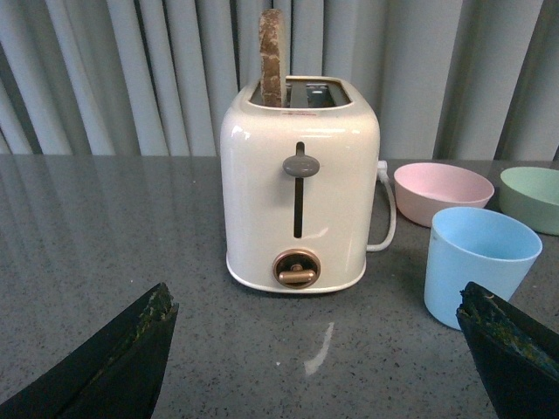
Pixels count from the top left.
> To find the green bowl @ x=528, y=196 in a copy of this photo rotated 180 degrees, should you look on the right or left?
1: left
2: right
1
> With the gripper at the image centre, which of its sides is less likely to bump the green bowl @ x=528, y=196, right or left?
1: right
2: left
2
